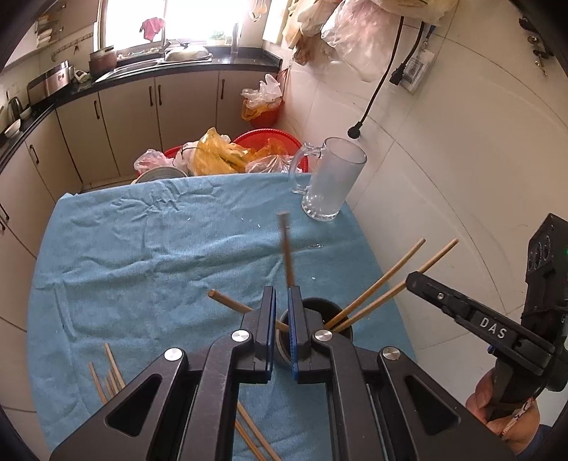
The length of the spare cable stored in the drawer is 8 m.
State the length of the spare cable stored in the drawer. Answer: 8 m
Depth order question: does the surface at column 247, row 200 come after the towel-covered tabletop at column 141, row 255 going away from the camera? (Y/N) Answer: Y
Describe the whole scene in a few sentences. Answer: A table covered with a cloth stands in a kitchen, holding a clear mug, a dark cup with several wooden chopsticks in it, and more chopsticks lying loose. Behind it are cabinets with a dark countertop, a window, and red containers with plastic bags. Black gripper jaws reach in from the bottom, and a hand holds a black handle on the right.
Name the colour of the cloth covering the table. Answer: The cloth is blue.
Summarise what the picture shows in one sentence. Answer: A black gripper is positioned over a kitchen table near a dark cup of chopsticks, with a clear glass mug farther back.
